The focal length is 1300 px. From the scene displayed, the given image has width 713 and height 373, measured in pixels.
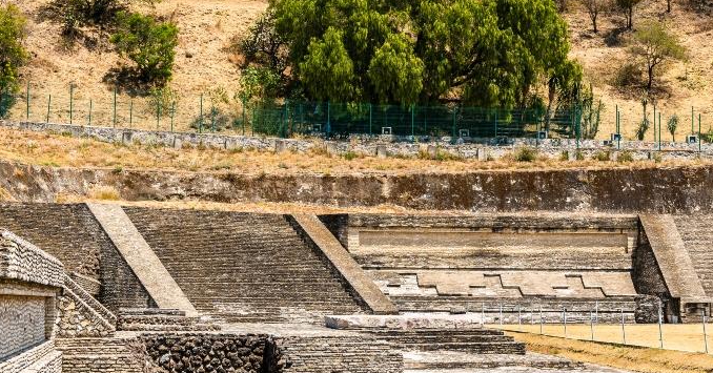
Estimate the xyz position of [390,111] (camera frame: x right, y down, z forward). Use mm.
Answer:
(1181, -2581, 45021)

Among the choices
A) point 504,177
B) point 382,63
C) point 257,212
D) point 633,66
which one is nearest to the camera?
point 257,212

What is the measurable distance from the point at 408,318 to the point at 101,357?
662 cm

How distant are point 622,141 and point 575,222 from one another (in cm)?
1437

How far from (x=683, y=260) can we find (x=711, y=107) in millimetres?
23283

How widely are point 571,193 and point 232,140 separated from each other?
1199 centimetres

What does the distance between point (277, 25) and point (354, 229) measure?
19.1 meters

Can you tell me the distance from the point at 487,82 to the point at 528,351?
23.7 m

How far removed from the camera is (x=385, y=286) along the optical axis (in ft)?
103

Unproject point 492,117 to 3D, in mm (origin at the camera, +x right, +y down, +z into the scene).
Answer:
(4716, -2405, 45169)

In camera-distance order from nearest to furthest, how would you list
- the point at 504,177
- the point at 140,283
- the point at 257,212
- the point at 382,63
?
the point at 140,283 → the point at 257,212 → the point at 504,177 → the point at 382,63

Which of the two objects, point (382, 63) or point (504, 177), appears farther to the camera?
point (382, 63)

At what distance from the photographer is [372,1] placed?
156 feet

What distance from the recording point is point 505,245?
110ft

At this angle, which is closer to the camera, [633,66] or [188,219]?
[188,219]

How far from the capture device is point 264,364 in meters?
20.3

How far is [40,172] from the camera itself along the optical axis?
35.7 m

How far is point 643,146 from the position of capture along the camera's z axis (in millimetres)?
46153

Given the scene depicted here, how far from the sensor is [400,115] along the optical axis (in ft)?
148

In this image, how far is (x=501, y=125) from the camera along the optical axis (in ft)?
148

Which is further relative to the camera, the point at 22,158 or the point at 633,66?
the point at 633,66

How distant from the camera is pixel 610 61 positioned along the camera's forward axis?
197ft

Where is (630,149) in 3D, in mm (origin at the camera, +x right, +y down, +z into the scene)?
(9433, -1271, 45023)
